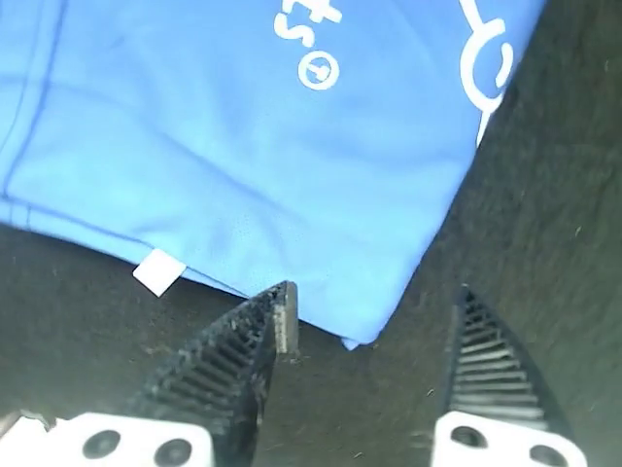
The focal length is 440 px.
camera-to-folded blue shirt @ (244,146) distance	20.3 cm.
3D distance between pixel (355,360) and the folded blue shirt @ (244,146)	12.9 cm.
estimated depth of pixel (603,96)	17.5 cm.
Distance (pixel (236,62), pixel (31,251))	15.3 cm.
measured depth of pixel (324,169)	20.1 cm.
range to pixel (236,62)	19.0 cm.
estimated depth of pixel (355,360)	24.1 cm.
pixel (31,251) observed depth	23.9 cm.
